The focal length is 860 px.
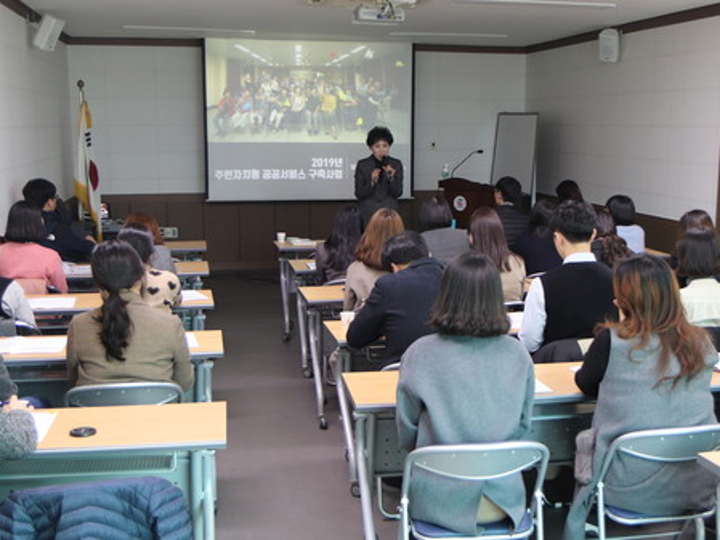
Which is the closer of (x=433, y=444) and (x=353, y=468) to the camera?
(x=433, y=444)

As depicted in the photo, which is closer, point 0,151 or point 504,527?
point 504,527

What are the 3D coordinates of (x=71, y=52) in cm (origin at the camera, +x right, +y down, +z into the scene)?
(-309, -234, 934)

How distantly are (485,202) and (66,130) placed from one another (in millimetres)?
4438

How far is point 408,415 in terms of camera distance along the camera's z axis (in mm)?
2598

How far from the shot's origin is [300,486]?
3.96m

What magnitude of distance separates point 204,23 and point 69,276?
364cm

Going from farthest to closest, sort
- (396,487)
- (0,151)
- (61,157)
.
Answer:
(61,157) > (0,151) > (396,487)

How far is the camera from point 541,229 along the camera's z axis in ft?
18.1

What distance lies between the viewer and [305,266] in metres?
6.10

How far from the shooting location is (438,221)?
5.31 m

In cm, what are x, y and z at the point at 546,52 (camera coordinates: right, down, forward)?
(213, -250, 981)

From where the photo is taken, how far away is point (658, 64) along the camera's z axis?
24.7 feet

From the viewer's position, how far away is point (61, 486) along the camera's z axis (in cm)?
213

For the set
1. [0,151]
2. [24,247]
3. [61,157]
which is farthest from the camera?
[61,157]

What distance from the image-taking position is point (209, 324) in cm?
732

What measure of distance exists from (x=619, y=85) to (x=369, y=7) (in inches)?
111

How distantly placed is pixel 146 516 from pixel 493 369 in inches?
41.2

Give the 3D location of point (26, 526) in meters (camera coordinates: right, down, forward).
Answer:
(-0.79, 0.61, 2.08)

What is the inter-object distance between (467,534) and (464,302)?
2.26ft

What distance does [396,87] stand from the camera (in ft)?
32.3

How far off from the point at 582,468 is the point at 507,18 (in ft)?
19.1

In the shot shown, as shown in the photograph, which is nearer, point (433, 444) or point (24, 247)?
point (433, 444)
